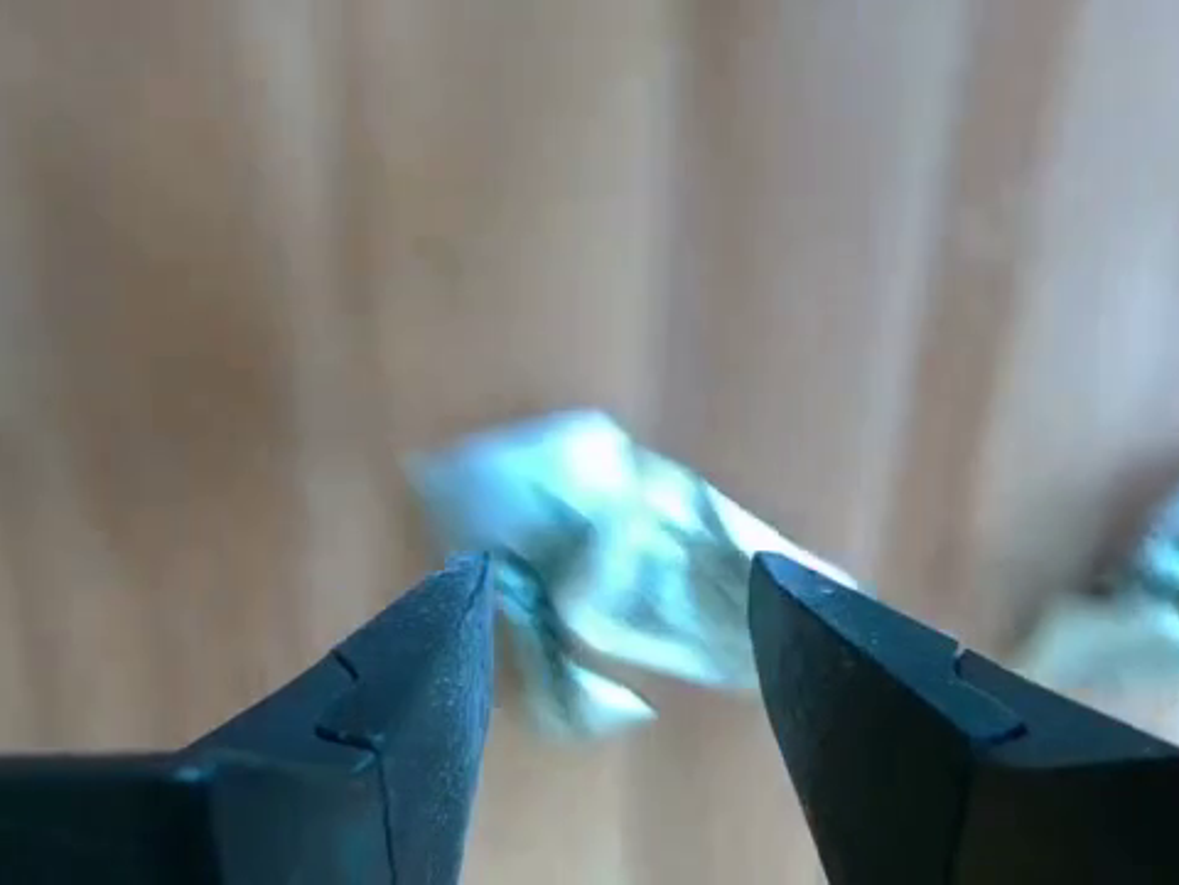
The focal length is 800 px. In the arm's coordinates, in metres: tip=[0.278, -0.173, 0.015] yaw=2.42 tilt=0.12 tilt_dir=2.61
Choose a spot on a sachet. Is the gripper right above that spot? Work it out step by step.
Sachet: at (615, 578)
Spot straight below the gripper: (599, 508)
Error right in the picture ≈ 0.003 m
Error up in the picture ≈ -0.013 m
Picture right, in the arm's axes = (cos(yaw), sin(yaw)) = (cos(2.42), sin(2.42)) = (-0.751, 0.661)
Picture up, in the arm's axes = (-sin(yaw), cos(yaw)) = (-0.661, -0.751)
Move = error right · picture right + error up · picture up = 0.003 · (-0.751, 0.661) + (-0.013) · (-0.661, -0.751) = (0.006, 0.012) m
Goal = tip + move = (0.278, -0.173) + (0.006, 0.012) = (0.284, -0.161) m
Length of the move = √(0.006² + 0.012²) = 0.013 m
Lined up (within 0.02 m)? 0.013 < 0.02, so yes
